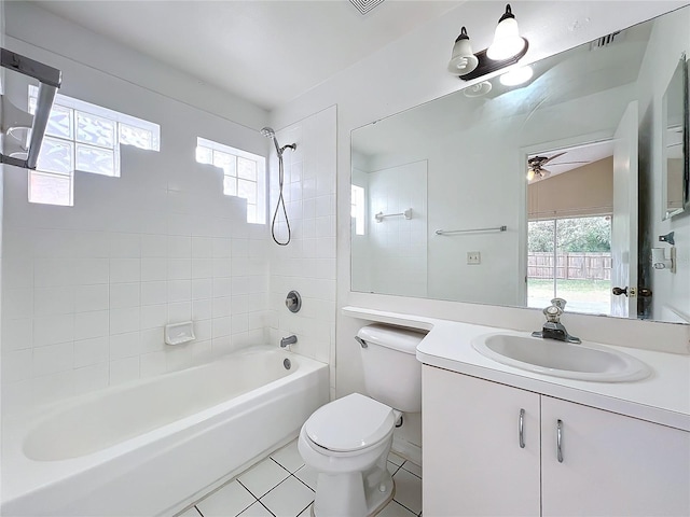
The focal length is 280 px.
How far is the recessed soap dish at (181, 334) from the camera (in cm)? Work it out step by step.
Edges: (164, 335), (194, 331)
Physical size ≈ 21.3 cm
Size in the image = √((194 - 164)² + (335 - 331)²) = 30 px
Depth = focal length · physical size / size in the image = 280 · 21.3 / 30 = 198.8 cm
